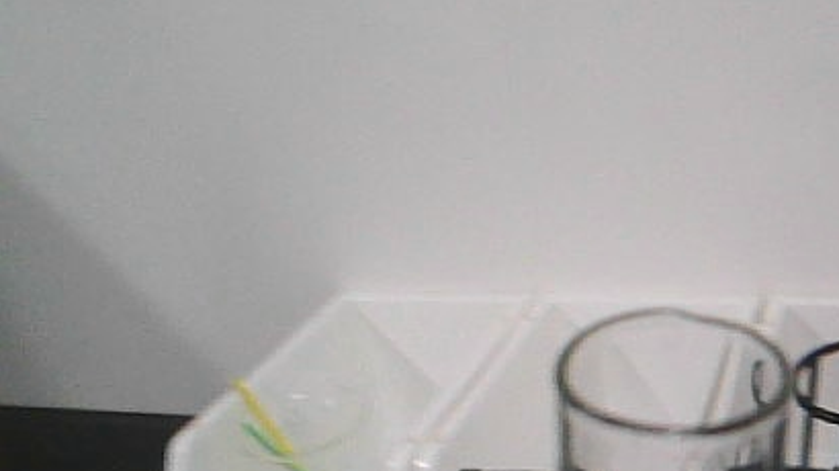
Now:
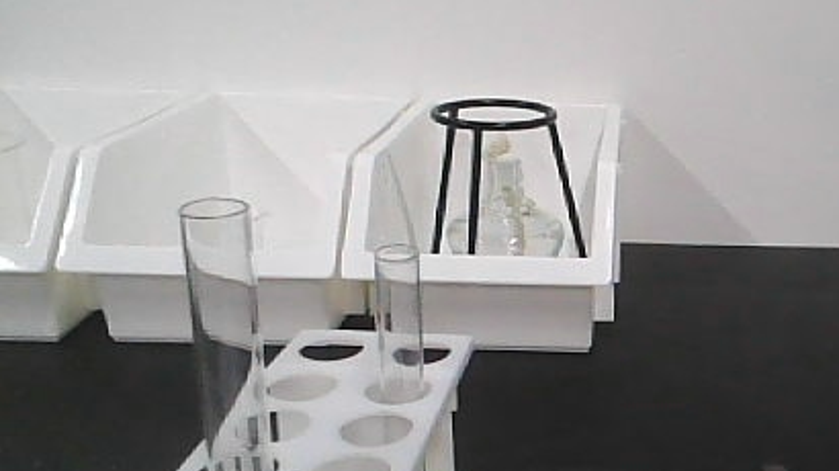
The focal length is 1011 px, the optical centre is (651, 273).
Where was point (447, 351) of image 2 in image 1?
out of view
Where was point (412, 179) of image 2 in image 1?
hidden
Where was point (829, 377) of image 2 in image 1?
out of view
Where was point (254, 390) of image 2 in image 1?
out of view
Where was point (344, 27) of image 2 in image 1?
[686, 227]
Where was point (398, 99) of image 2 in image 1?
[749, 300]
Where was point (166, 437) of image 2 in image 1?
out of view
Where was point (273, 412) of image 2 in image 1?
out of view
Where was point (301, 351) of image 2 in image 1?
out of view
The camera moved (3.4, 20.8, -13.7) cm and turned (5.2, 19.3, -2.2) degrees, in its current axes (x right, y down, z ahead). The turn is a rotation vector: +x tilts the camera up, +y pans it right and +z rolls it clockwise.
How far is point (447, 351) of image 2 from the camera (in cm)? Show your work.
Same point in image 1: out of view, so can't triangulate
Depth by eye ≈ 40.0 cm
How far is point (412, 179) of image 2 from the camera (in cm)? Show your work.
Same point in image 1: hidden, so can't triangulate
Depth by eye ≈ 69.8 cm
